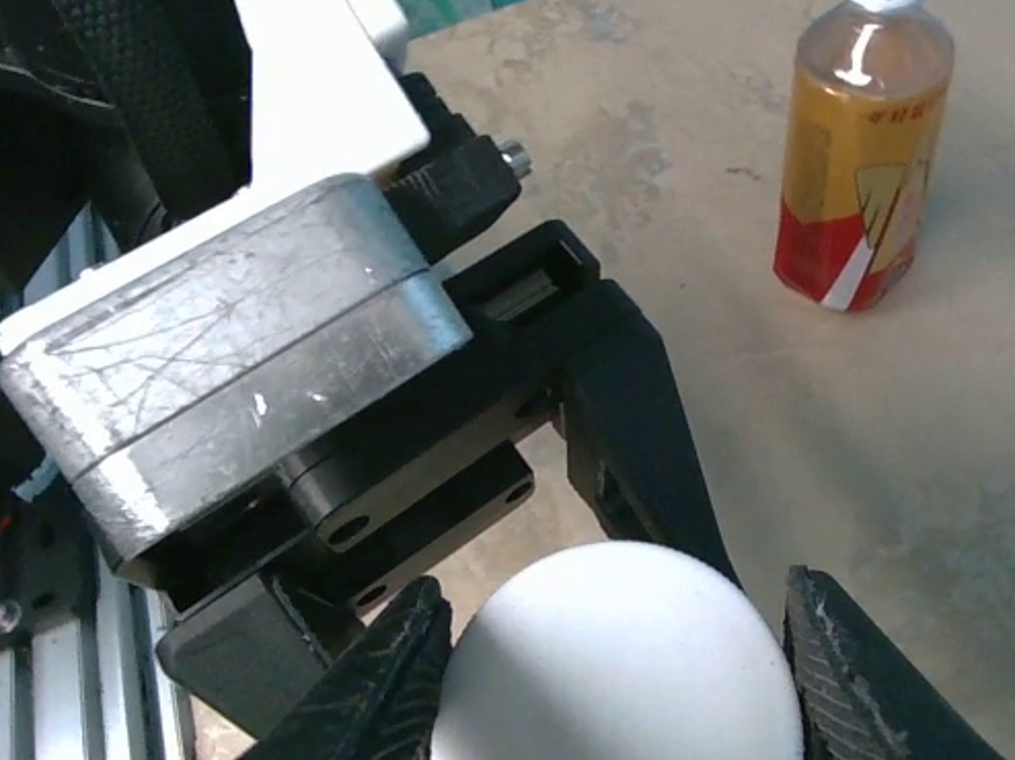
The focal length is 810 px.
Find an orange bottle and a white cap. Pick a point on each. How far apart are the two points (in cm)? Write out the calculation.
Orange bottle: at (866, 122), depth ~ 32.7 cm
White cap: at (611, 717), depth ~ 7.9 cm
Gap in the image plane ~ 16.4 cm
Depth gap = 32.7 - 7.9 = 24.8 cm
Distance = sqrt(gap in the image plane**2 + depth gap**2) = sqrt(16.4**2 + 24.8**2) = 29.7 cm
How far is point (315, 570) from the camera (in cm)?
15.7
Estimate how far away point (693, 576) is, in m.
0.087
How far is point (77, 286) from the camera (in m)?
0.081
